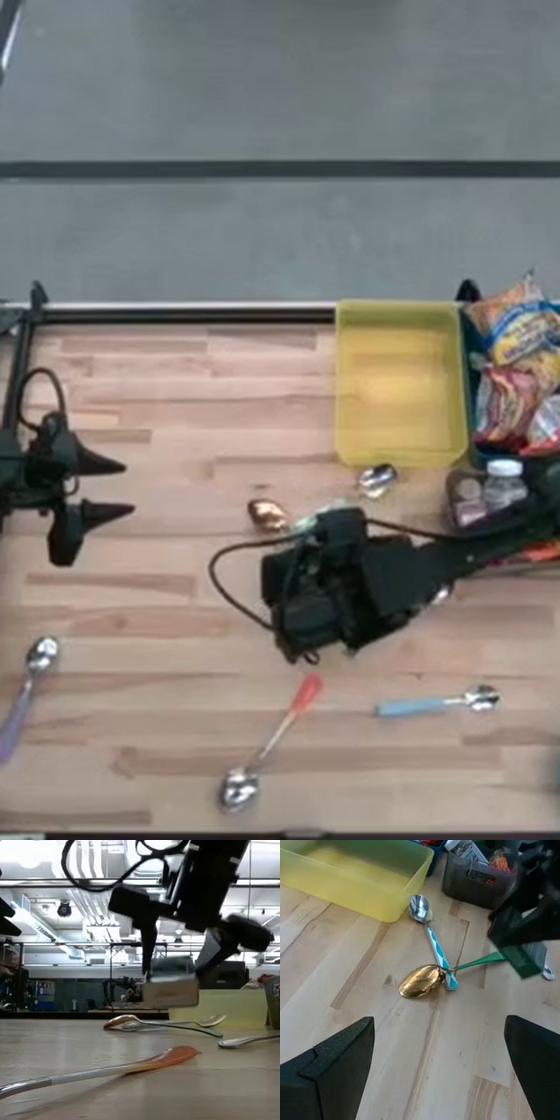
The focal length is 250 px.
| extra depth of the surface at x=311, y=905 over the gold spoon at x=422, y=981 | 3.1 in. |
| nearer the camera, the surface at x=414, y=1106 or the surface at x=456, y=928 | The surface at x=414, y=1106. |
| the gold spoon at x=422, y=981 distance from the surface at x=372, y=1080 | 5.2 in. |
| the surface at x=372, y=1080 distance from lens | 9.7 in. |
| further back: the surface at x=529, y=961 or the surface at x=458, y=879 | The surface at x=458, y=879. |
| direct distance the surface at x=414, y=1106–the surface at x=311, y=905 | 13.2 in. |
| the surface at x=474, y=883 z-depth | 18.6 in. |
